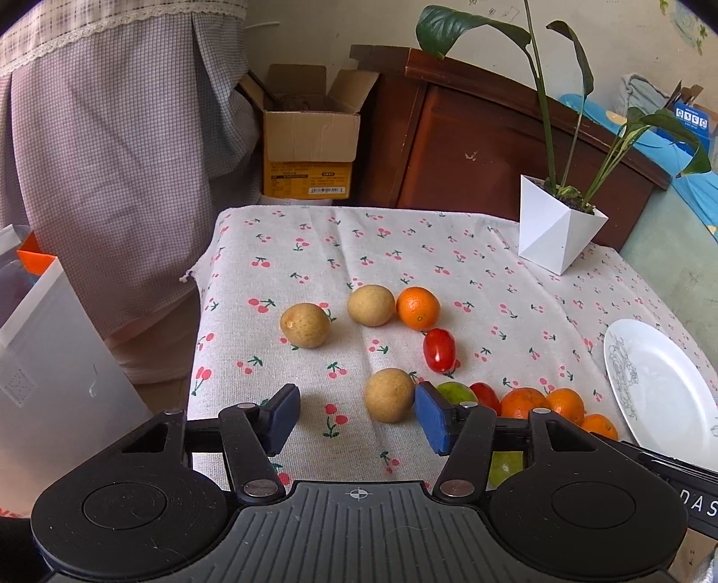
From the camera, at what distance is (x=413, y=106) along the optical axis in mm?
286

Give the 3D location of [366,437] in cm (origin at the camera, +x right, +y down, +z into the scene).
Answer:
(0.3, 6.4, 16.0)

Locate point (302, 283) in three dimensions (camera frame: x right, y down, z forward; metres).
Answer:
(-0.041, -0.019, 0.237)

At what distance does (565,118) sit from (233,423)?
0.405 m

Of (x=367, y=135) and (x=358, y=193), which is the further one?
(x=358, y=193)

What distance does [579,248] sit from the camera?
31.8 cm

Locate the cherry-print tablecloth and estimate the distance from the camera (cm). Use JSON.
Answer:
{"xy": [404, 250], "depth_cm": 30.2}

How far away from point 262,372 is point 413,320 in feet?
0.325

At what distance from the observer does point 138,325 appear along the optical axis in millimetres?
402

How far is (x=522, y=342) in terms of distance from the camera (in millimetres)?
240

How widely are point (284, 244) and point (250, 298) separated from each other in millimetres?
71

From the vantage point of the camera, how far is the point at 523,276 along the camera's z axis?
0.318 metres

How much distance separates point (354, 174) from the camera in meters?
0.501

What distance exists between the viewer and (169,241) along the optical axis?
0.357 meters

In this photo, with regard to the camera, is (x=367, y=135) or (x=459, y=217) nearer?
(x=459, y=217)

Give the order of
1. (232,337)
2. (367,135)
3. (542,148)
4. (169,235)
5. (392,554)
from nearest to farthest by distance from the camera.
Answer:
(392,554), (232,337), (542,148), (169,235), (367,135)

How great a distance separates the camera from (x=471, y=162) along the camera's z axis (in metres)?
0.329

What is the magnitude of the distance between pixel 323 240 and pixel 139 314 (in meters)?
0.300
